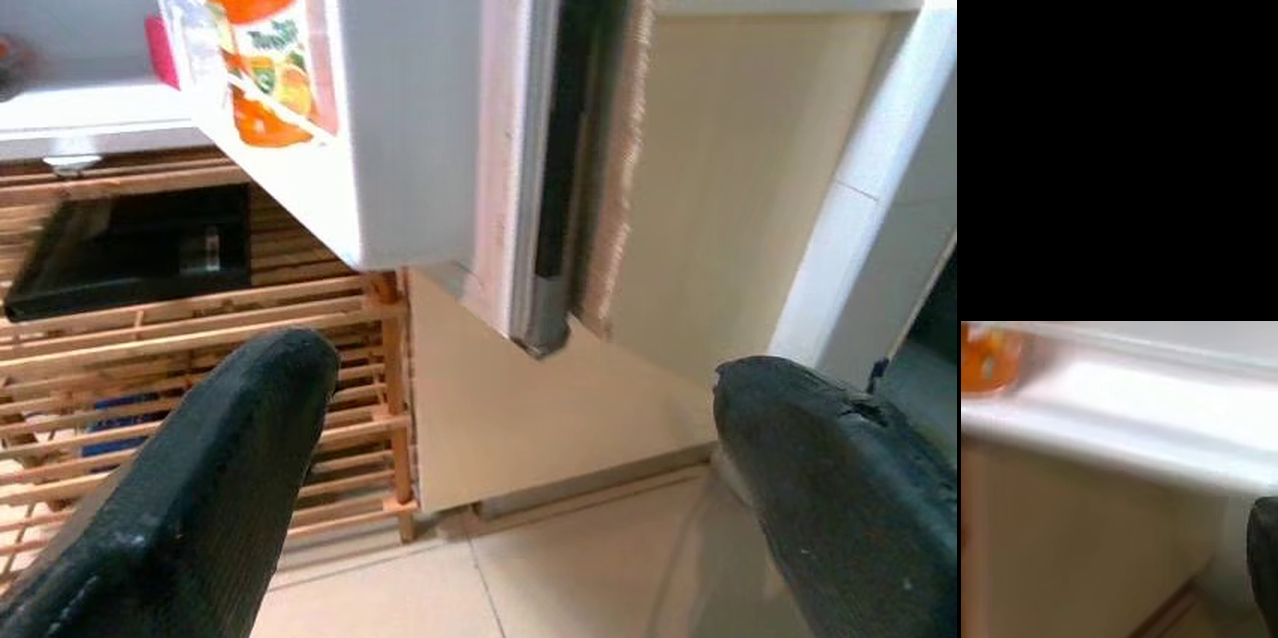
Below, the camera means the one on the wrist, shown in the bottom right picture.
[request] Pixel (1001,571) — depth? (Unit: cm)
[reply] 68.0 cm
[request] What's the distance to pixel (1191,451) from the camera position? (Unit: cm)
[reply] 31.1 cm
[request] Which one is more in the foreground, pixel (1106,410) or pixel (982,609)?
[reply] pixel (1106,410)
